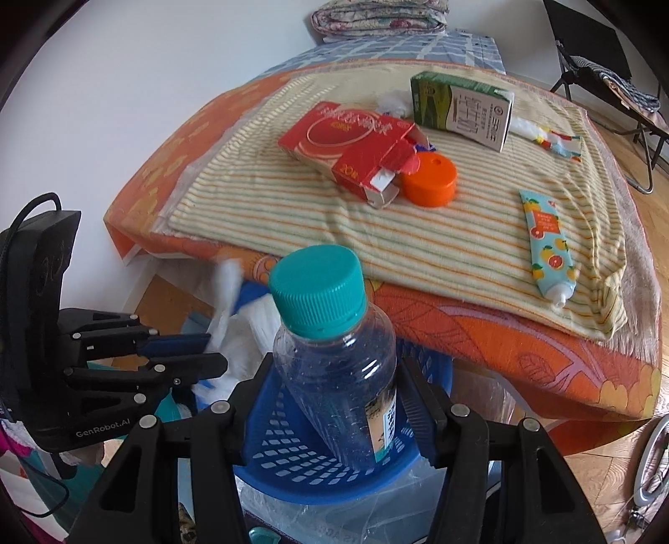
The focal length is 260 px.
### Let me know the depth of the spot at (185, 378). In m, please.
around 0.129 metres

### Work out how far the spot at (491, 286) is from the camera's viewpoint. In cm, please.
around 15.4 centimetres

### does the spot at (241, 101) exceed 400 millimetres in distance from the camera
yes

